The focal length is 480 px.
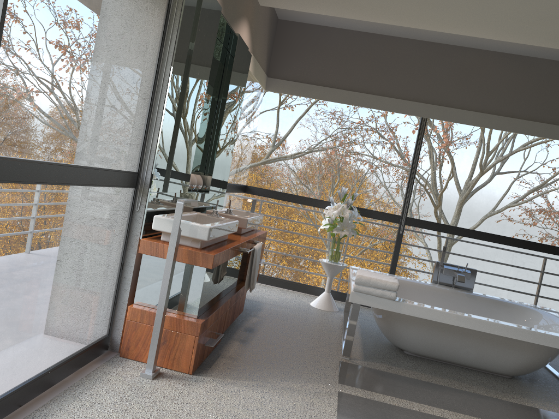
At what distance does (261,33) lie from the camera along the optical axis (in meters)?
4.83

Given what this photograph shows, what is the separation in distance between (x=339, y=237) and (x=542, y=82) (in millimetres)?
2728

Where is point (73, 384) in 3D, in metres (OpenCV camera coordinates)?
(-1.02, 0.90, 2.41)

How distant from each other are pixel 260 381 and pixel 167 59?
1.97 meters

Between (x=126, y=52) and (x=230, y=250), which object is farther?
(x=126, y=52)

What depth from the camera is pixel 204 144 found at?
400 centimetres

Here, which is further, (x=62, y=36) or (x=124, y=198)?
(x=124, y=198)

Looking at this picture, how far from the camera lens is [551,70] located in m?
5.09

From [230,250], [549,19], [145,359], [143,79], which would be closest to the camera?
[145,359]

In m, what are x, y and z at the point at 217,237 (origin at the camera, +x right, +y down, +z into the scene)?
(-0.38, 0.20, 2.98)

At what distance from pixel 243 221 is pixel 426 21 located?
2.32 meters

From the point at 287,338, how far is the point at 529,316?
227cm

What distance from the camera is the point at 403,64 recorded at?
5301 mm

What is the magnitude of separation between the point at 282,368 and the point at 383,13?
303 centimetres

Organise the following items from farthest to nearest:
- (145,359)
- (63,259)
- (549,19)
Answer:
(63,259) > (549,19) > (145,359)

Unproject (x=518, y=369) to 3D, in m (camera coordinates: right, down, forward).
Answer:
(1.85, 1.27, 3.74)

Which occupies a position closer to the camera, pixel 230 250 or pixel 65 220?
pixel 230 250

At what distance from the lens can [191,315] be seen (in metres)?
2.84

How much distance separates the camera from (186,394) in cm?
254

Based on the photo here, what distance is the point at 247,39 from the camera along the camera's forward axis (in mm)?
4331

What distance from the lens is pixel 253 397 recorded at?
2645mm

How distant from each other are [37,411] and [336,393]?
163cm

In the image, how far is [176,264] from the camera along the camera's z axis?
112 inches
